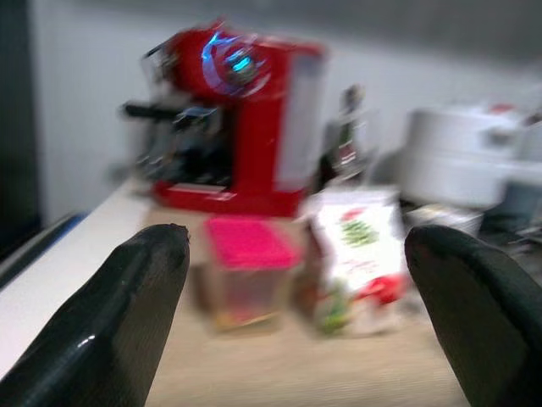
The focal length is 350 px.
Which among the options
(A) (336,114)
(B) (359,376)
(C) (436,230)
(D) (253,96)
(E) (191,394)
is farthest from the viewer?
(A) (336,114)

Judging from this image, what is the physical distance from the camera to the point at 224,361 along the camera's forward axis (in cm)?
22.4

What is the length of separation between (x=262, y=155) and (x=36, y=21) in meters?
0.45

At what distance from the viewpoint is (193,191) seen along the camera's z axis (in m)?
0.51

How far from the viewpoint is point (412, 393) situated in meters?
0.23

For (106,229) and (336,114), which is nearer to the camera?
(106,229)

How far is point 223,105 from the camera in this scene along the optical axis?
507mm

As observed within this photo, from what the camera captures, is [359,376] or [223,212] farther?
[223,212]

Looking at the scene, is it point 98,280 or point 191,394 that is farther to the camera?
point 191,394

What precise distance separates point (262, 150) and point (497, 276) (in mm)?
459

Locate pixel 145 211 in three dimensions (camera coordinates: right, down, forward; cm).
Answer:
(-19.3, 0.4, 50.1)

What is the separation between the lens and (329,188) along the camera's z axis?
644 mm

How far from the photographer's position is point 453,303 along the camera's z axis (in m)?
0.08

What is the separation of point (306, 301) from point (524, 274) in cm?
22.2

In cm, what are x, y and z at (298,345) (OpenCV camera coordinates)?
(1.6, 9.9, 24.9)

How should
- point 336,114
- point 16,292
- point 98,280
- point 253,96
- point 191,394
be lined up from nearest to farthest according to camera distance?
point 98,280, point 191,394, point 16,292, point 253,96, point 336,114

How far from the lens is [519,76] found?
2.776ft

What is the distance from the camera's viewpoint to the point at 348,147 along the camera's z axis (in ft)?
2.09

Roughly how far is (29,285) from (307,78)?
426mm

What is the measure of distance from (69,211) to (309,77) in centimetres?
51.5

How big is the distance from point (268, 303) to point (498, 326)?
0.20m

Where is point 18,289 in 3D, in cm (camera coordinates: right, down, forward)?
(-21.1, 6.5, 27.6)

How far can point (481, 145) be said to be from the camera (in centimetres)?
55.4
